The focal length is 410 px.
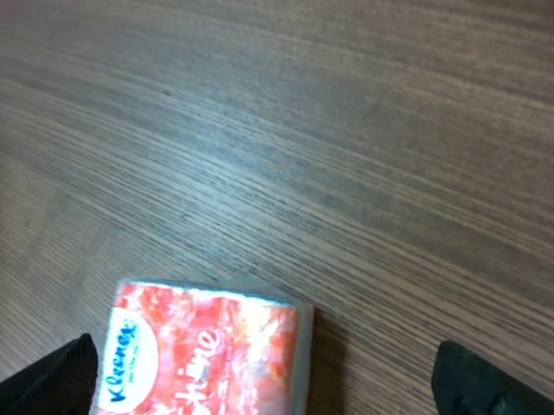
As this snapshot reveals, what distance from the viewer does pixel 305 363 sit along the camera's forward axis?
0.144 m

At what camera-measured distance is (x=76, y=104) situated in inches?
8.68

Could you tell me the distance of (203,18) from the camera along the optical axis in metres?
0.205

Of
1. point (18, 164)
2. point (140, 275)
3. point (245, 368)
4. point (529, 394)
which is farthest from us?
point (18, 164)

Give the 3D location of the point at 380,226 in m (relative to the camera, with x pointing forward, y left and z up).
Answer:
(0.153, -0.039, -0.007)

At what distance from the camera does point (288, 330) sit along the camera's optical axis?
13.2 centimetres

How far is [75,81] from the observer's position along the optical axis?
0.739ft

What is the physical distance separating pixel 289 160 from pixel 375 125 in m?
0.037

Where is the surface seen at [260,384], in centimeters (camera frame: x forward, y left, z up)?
(12.8, 0.5, -5.6)

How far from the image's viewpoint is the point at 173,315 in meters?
0.142

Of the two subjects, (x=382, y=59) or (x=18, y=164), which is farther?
(x=18, y=164)

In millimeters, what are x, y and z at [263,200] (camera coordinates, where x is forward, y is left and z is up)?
(171, 6, 3)

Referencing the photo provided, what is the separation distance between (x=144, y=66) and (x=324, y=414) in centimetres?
18.4

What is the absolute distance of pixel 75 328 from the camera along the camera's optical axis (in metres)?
0.187

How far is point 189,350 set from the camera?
0.137 meters

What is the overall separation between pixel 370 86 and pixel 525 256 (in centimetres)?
8.5

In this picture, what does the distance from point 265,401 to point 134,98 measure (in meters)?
0.160

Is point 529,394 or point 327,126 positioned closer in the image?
point 529,394

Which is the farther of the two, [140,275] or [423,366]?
[140,275]

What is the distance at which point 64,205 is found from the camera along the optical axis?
206mm

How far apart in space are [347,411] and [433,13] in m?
0.158

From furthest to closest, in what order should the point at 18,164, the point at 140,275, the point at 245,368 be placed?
the point at 18,164
the point at 140,275
the point at 245,368

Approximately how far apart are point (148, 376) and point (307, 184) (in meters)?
0.093
